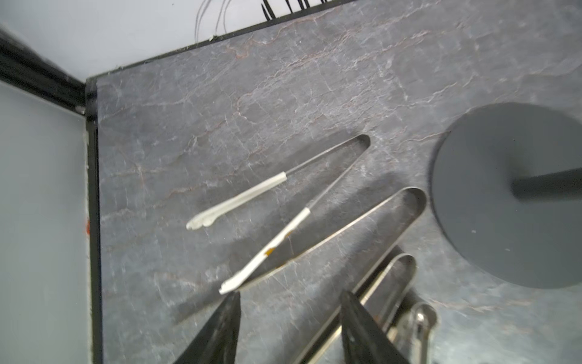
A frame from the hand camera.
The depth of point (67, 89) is 25.5cm.
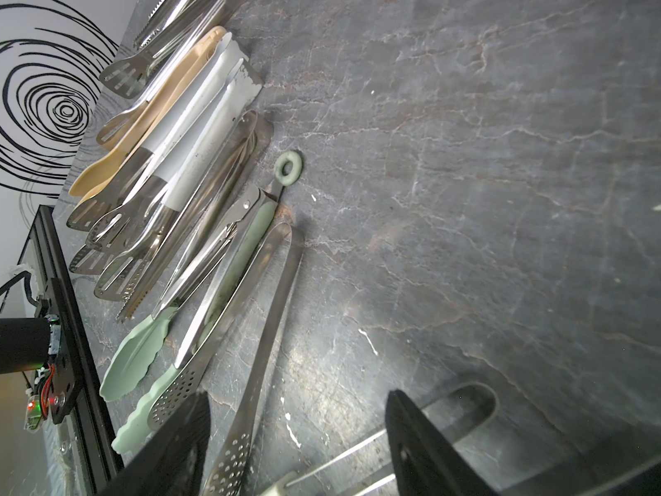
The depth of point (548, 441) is 12.0cm.
